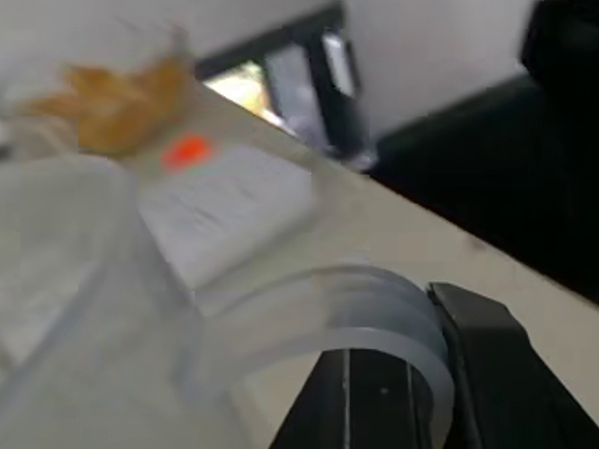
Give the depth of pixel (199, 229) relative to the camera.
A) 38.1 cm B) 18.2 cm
A) 38.1 cm
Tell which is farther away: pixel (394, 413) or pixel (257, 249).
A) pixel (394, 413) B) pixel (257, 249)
B) pixel (257, 249)
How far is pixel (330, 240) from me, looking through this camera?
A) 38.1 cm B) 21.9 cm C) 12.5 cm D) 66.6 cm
A) 38.1 cm
